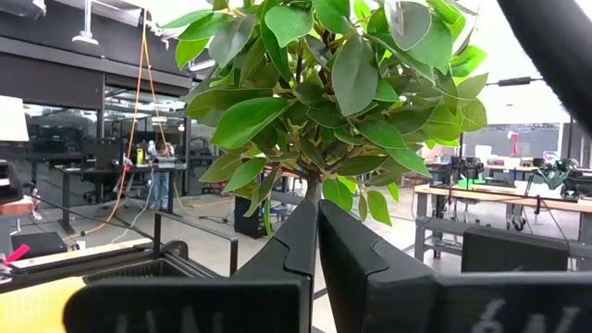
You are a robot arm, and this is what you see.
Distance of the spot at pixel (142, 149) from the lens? approximately 454 cm
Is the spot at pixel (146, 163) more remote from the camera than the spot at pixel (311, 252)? yep
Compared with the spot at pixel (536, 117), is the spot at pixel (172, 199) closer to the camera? nope
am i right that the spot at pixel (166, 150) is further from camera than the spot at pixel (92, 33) yep
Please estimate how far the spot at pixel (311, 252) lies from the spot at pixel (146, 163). approximately 502 cm
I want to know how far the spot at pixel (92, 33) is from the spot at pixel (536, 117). approximately 558 cm
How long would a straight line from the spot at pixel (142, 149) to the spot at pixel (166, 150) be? approximately 34 cm
